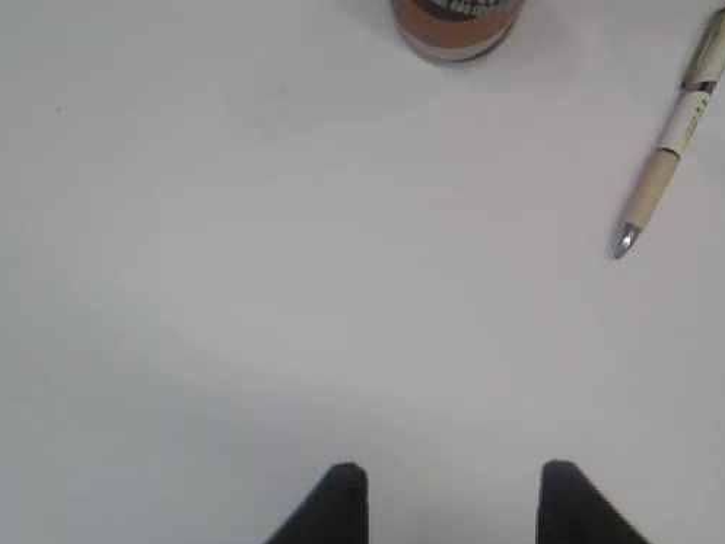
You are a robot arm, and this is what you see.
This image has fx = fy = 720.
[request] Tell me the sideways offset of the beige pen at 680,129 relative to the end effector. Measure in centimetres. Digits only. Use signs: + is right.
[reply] 10.7
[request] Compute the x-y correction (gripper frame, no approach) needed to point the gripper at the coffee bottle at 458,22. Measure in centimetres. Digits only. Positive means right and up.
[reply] [0.3, 8.2]
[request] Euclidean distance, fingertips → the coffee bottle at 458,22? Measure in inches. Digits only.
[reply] 8.8
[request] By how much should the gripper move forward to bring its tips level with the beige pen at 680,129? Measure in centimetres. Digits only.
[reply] 24.5
